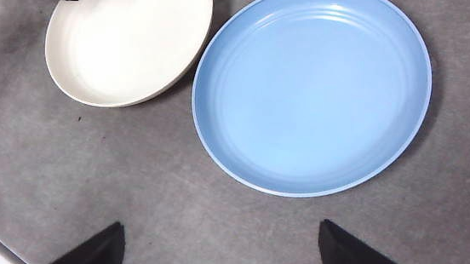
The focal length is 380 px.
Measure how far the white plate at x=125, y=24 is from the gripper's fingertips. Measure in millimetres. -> Around 373 millimetres.
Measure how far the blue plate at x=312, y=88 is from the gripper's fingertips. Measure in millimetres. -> Around 248 millimetres.
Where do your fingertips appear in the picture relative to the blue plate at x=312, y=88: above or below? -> Below.
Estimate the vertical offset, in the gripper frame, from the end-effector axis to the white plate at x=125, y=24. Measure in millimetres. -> Up 38 millimetres.
